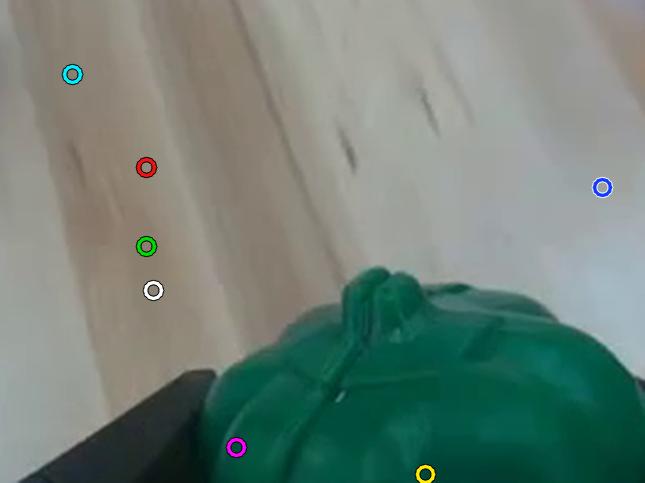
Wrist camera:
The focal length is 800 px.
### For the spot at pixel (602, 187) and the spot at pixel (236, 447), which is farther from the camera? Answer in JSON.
{"answer": "spot at pixel (602, 187)"}

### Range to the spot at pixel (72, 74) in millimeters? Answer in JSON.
{"answer_mm": 272}

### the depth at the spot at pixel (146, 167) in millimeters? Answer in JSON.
{"answer_mm": 255}

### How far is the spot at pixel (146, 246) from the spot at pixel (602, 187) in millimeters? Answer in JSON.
{"answer_mm": 136}

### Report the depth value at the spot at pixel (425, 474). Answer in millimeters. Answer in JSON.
{"answer_mm": 71}

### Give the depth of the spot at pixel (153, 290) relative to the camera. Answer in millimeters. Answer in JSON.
{"answer_mm": 242}

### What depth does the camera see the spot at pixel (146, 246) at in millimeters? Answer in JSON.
{"answer_mm": 247}

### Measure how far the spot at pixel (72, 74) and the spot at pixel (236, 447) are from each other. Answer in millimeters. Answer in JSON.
{"answer_mm": 222}

